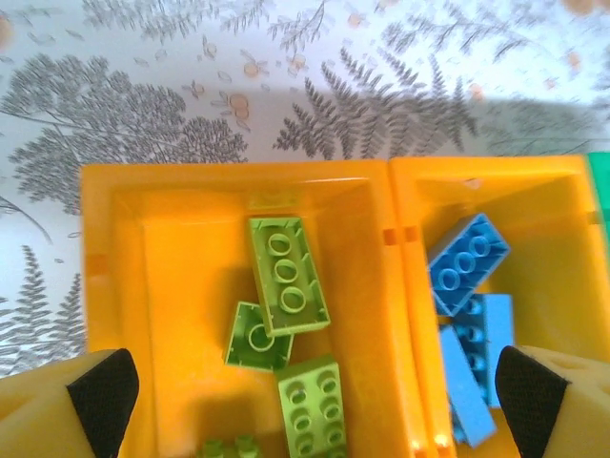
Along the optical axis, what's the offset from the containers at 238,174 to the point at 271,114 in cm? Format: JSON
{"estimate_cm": 8.9}
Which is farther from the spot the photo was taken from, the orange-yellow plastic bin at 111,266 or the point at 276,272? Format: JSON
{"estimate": "point at 276,272"}
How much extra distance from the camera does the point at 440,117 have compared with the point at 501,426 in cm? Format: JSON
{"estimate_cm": 5.6}
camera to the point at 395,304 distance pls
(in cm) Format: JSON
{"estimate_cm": 15.4}
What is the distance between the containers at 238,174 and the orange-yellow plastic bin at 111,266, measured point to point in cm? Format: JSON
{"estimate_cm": 5.6}
